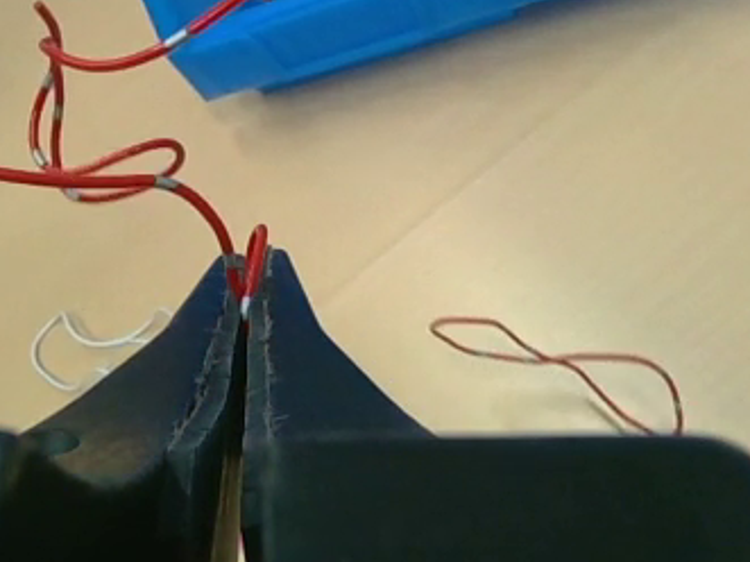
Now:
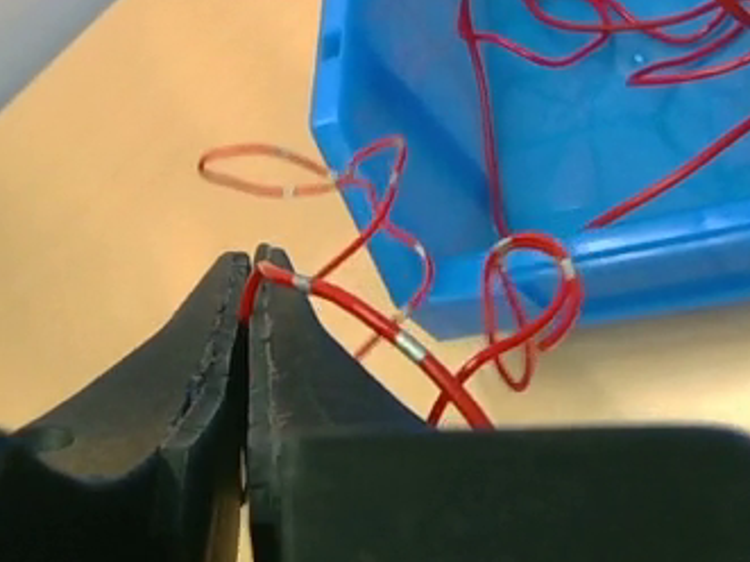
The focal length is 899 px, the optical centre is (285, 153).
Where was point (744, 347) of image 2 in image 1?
[416, 92]
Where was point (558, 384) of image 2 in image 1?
[290, 129]
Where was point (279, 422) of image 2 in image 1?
on the gripper
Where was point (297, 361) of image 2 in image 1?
on the gripper
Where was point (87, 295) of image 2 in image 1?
out of view
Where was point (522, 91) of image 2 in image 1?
out of view
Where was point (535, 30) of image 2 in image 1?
out of view
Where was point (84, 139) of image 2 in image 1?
out of view
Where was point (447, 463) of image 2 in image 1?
on the gripper
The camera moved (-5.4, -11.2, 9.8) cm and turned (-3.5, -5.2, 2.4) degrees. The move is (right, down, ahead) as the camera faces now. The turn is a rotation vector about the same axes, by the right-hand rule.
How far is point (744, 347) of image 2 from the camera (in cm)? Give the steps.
Same point in image 1: (416, 92)
Lens distortion: small
Corrected for the turn = (416, 92) rotated by (3.5, 5.2, -2.4) degrees = (498, 28)
Parallax in y = 28 - 347 = -319 px
Pixels from centre = 28 - 153 = -125 px
Depth = (focal length * move down - pixels from centre * move ahead) / parallax = (899 * (-11.2) - (-125) * 9.8) / (-319) = (-10068.8 - (-1225)) / (-319) = -8843.8 / (-319) = 27.7 cm
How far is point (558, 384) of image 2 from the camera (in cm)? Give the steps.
Same point in image 1: (290, 129)
Lens distortion: small
Corrected for the turn = (290, 129) rotated by (3.5, 5.2, -2.4) degrees = (370, 72)
Parallax in y = 72 - 384 = -312 px
Pixels from centre = 72 - 153 = -81 px
Depth = (focal length * move down - pixels from centre * move ahead) / parallax = (899 * (-11.2) - (-81) * 9.8) / (-312) = (-10068.8 - (-793.8)) / (-312) = -9275 / (-312) = 29.7 cm
